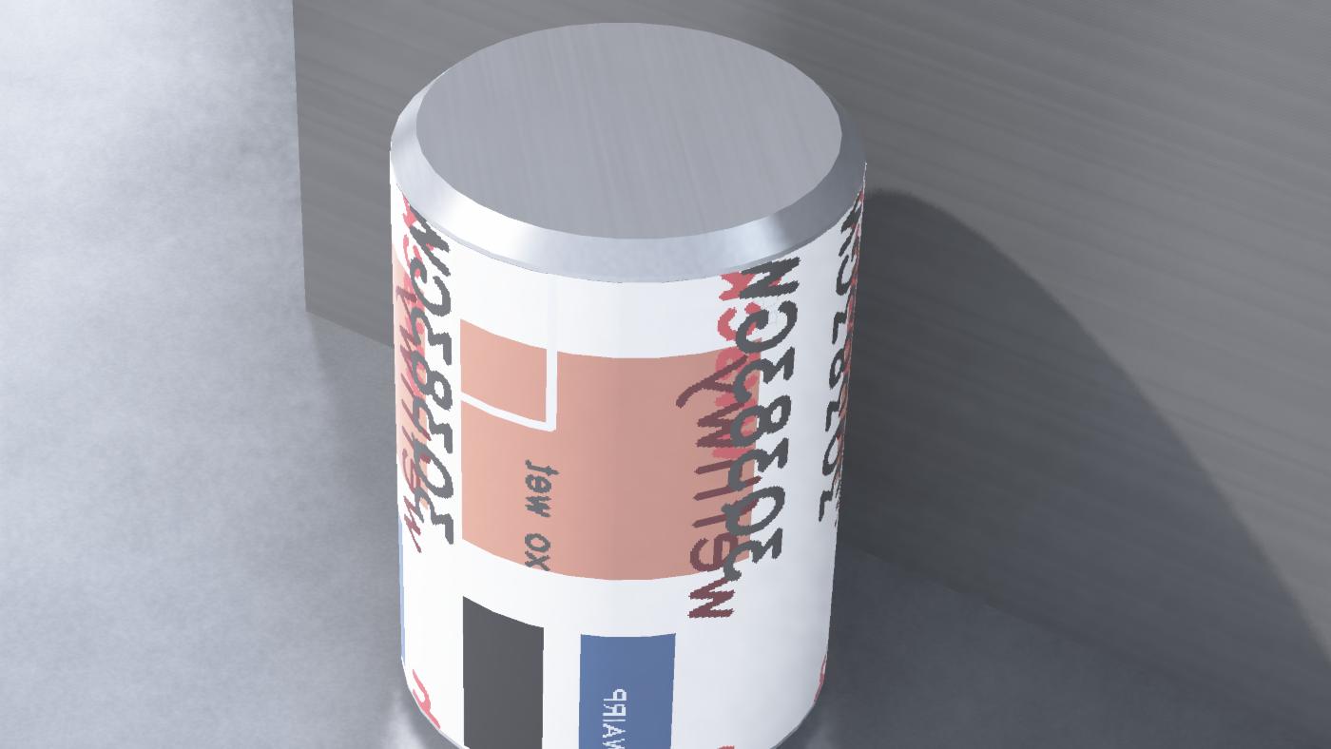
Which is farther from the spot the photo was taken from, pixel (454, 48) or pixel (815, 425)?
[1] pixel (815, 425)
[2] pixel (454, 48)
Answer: 2
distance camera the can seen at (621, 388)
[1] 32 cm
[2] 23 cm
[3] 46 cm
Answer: 3
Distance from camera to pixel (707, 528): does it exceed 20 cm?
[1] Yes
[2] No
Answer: 1
